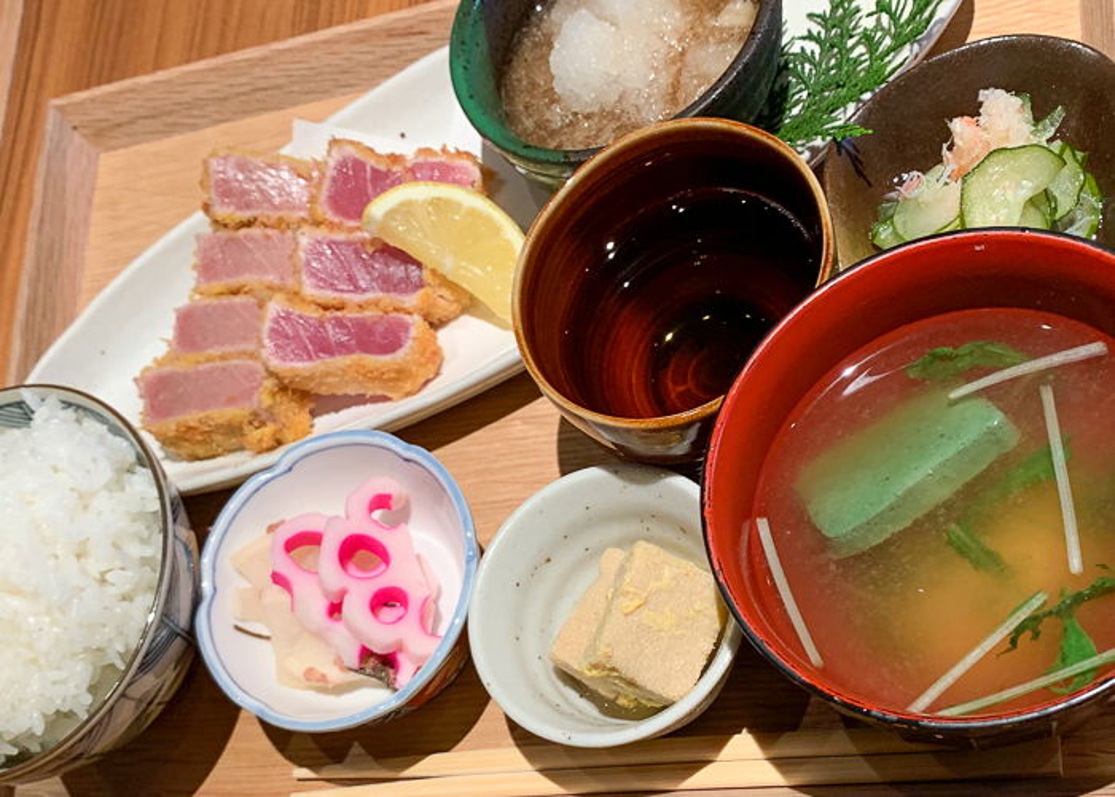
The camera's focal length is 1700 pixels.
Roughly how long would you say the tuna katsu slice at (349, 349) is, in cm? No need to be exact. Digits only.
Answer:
6
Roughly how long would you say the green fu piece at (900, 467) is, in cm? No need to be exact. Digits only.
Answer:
5
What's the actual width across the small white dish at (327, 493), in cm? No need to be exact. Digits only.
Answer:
8
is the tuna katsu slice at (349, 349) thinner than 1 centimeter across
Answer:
no
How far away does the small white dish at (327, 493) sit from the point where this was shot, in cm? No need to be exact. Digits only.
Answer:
51
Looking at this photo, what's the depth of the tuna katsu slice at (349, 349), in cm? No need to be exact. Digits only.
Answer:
53
